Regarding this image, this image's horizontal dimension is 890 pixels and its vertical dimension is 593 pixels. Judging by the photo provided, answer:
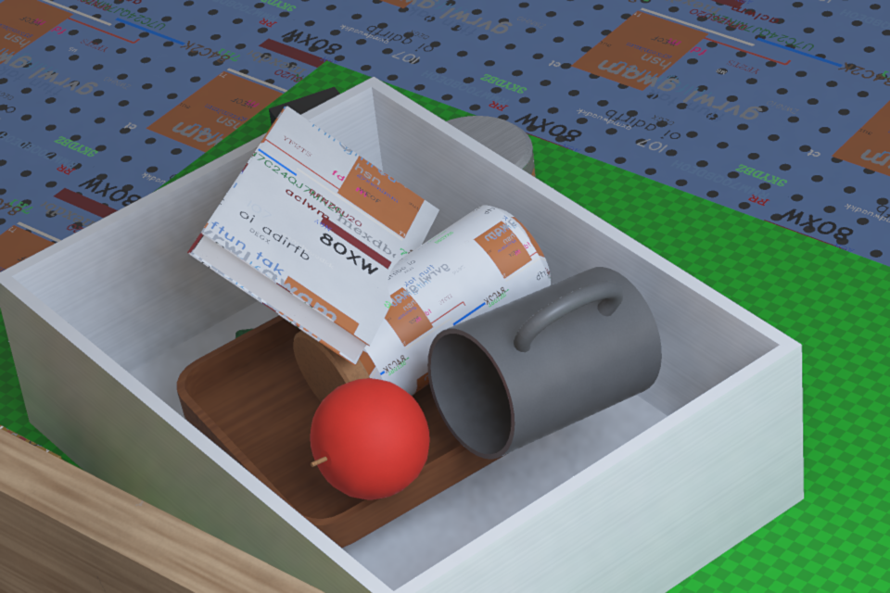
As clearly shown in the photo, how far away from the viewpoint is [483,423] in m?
1.556

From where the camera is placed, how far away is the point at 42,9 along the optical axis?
11.720 feet

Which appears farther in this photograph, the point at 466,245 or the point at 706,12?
the point at 706,12

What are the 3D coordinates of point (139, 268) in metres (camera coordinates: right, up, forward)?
(-0.196, 0.018, 1.704)

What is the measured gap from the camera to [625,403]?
1.670 meters

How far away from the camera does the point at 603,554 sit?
1484 millimetres

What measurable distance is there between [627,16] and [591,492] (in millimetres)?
2034

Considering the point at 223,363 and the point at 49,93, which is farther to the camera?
the point at 49,93

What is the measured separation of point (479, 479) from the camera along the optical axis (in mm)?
1627

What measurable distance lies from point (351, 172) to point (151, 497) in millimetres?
241

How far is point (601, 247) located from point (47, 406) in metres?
0.362

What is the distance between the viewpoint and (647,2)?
3446 millimetres

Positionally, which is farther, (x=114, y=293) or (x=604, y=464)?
(x=114, y=293)

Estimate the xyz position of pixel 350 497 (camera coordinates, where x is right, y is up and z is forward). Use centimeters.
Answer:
(-5.6, -11.9, 157.5)

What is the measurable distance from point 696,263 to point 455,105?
154.6cm

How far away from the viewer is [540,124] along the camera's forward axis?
3.252m

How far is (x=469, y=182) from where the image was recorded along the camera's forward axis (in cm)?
172.0
